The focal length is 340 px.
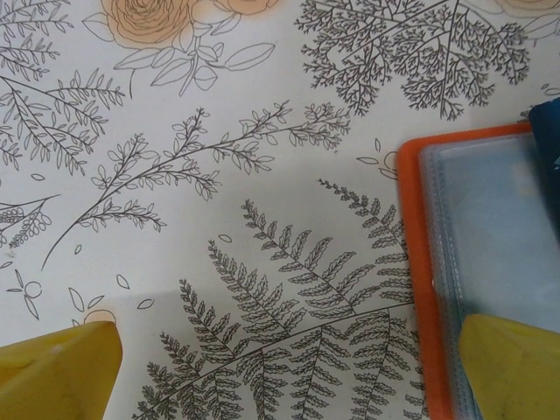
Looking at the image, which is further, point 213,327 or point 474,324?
point 213,327

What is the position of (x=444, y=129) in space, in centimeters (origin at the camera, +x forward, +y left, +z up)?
(12.4, -5.9, 3.0)

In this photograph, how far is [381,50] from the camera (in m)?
0.128

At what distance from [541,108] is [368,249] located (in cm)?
7.0

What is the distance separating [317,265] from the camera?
0.406 ft

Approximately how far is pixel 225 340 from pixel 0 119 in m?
0.128

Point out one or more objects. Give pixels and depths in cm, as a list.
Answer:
- card holder (480, 262): 11.1 cm

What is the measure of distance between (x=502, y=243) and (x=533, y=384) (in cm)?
5.4

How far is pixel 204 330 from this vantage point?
0.411 ft

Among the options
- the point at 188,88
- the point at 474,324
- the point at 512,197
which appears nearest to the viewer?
the point at 474,324

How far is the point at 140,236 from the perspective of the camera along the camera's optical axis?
0.425 ft

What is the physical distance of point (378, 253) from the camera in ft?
0.401

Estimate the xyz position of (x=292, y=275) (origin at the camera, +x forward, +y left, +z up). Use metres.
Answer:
(0.124, -0.004, -0.023)

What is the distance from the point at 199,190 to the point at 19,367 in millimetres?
75

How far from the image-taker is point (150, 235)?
129 millimetres

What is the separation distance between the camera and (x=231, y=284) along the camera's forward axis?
0.412 ft

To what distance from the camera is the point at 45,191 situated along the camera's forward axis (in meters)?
0.134

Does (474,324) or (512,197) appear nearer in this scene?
(474,324)
